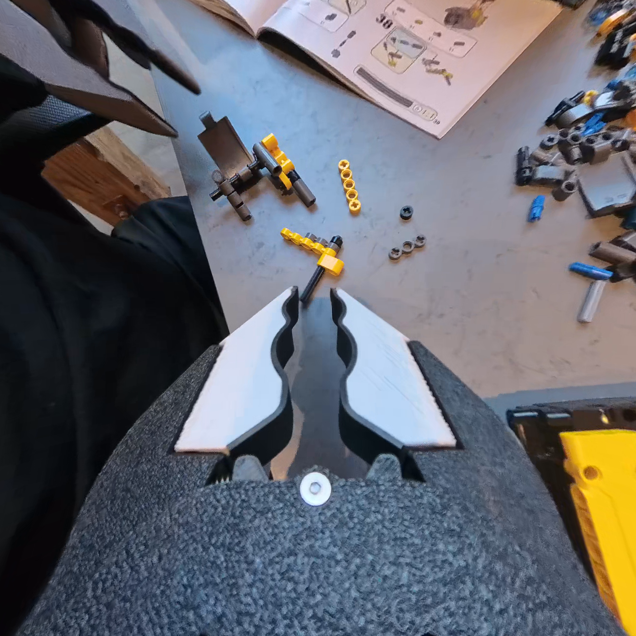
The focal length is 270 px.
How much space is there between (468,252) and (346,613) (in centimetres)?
16.5

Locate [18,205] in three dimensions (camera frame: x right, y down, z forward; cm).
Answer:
(-22.3, -8.4, 19.9)

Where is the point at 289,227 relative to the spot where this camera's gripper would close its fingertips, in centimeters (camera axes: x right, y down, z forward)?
(-1.9, -4.7, 2.6)

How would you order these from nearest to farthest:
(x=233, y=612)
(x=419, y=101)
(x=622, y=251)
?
(x=233, y=612), (x=622, y=251), (x=419, y=101)

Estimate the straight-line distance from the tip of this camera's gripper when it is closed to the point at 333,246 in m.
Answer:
0.03

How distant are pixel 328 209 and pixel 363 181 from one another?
3.0cm

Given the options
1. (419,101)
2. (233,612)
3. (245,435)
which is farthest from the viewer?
(419,101)

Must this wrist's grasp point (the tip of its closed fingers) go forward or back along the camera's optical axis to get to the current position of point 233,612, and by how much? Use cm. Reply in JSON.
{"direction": "back", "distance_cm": 11.5}

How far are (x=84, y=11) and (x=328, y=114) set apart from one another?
147 millimetres

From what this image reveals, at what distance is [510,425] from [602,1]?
0.920 ft

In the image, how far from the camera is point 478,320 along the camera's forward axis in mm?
146

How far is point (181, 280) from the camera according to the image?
0.28 metres

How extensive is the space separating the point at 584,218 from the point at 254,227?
196 mm

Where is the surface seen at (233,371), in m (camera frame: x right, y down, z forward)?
(-0.026, 0.017, 0.083)

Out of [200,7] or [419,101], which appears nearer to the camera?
[419,101]

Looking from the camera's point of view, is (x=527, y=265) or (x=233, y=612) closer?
(x=233, y=612)

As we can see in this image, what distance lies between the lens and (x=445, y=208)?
164 mm

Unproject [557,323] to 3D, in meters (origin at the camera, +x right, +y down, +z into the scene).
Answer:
(0.125, 0.003, 0.139)

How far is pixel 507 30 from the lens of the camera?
0.18m

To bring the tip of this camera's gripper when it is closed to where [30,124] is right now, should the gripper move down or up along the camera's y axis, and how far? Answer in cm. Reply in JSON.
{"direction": "up", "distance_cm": 18.3}

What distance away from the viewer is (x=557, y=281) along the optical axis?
14.4 centimetres

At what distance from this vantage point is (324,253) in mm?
163

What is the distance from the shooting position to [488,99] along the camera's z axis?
0.576 ft

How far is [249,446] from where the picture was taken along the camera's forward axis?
0.07 meters

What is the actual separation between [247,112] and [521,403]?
0.873ft

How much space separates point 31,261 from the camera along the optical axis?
0.17 m

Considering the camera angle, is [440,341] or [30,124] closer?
[440,341]
